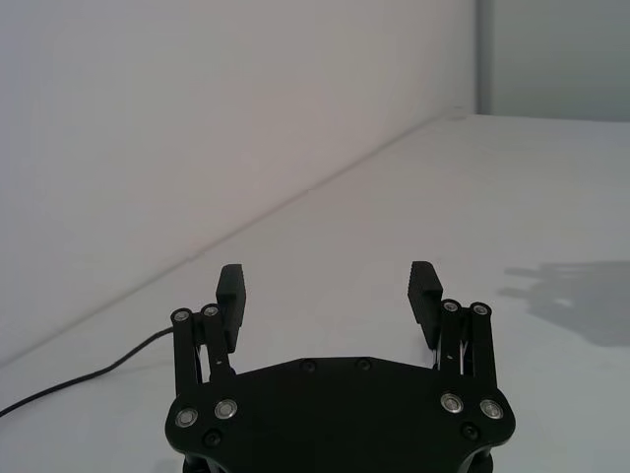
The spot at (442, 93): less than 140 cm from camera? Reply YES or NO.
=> YES
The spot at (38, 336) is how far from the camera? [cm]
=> about 40.0 cm
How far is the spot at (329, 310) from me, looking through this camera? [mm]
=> about 362 mm
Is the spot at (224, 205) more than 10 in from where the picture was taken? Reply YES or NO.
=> YES
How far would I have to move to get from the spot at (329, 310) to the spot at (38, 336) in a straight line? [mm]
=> about 306 mm
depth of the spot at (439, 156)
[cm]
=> about 63.3 cm
